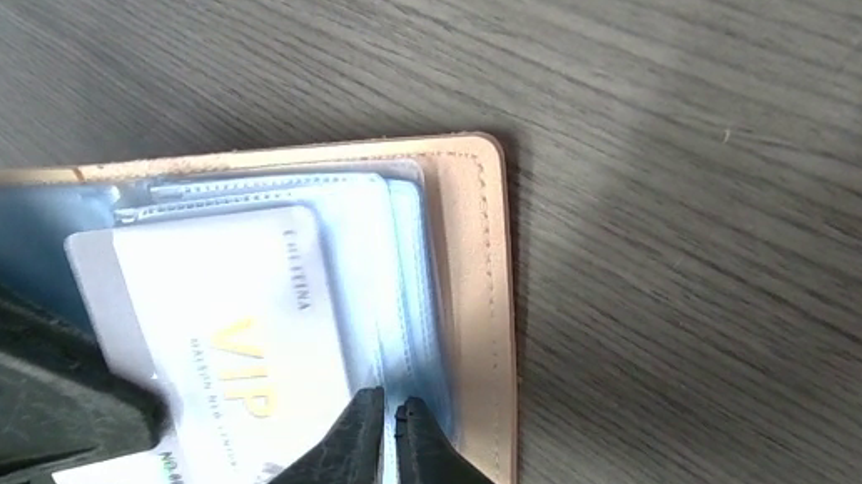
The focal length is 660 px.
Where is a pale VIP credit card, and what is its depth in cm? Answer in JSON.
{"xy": [209, 307], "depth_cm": 14.1}
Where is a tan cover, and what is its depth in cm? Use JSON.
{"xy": [461, 166], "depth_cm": 12.4}
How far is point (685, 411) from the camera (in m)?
0.116
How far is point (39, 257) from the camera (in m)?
0.153
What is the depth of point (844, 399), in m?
0.099
